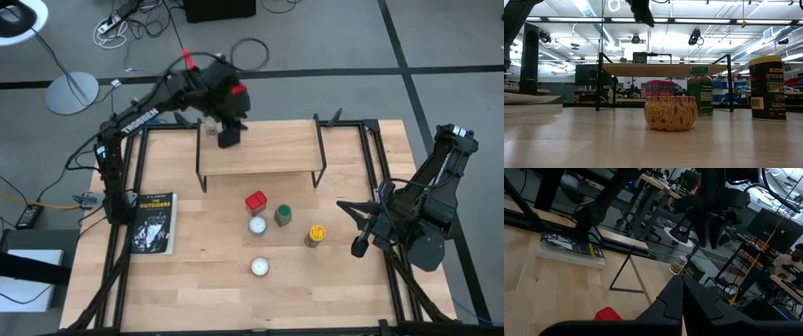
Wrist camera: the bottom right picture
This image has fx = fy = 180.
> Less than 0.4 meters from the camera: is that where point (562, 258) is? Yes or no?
no
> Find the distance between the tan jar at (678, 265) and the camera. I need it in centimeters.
About 59.1 centimeters from the camera.
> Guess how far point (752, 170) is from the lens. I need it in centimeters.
About 37.5 centimeters.
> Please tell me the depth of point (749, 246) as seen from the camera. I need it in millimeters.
About 2732 millimeters.
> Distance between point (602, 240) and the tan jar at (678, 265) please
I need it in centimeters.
It comes to 41.4 centimeters.
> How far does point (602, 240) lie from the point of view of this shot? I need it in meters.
Its depth is about 0.841 meters.
